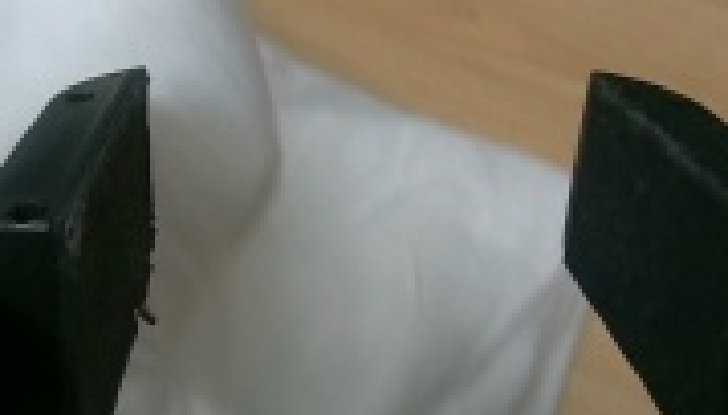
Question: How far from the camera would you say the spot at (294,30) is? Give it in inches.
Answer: 11.2

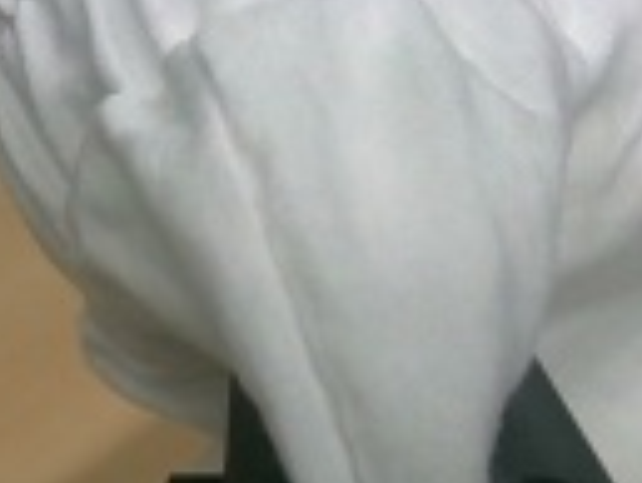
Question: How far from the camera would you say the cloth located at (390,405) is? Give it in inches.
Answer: 3.5

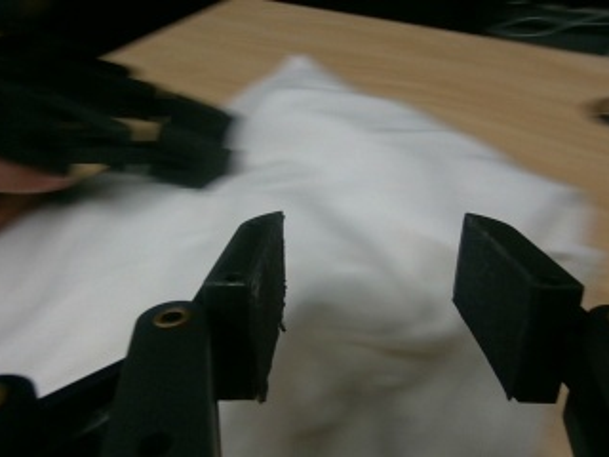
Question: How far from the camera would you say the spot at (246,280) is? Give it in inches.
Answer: 3.0

